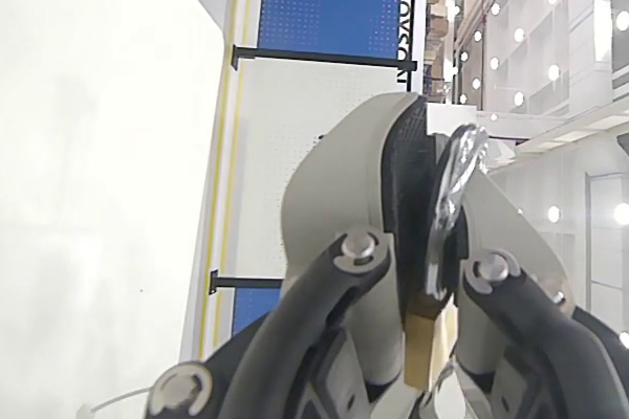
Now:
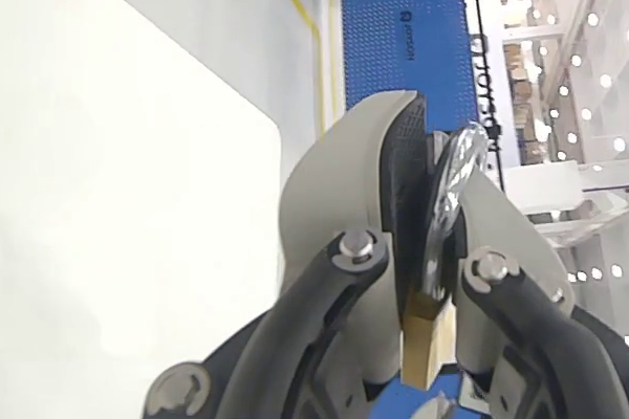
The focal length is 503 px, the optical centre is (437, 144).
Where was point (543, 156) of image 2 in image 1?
[445, 96]
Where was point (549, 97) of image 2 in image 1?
[462, 40]
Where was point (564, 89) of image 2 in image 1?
[478, 34]
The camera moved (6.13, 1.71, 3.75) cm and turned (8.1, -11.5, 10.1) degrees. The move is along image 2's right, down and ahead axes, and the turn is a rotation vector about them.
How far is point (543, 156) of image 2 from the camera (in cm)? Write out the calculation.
In image 1: (445, 96)
Lens distortion: small
Without the rotation = (445, 96) rotated by (-8.1, 11.5, -10.1) degrees = (545, 157)
Disparity in x = 545 - 543 = 2 px, too small to triangulate
Depth: about 726.1 cm
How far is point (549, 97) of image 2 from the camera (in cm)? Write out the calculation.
In image 1: (462, 40)
Lens distortion: small
Without the rotation = (462, 40) rotated by (-8.1, 11.5, -10.1) degrees = (551, 99)
Disparity in x = 551 - 549 = 2 px, too small to triangulate
Depth: about 740.8 cm
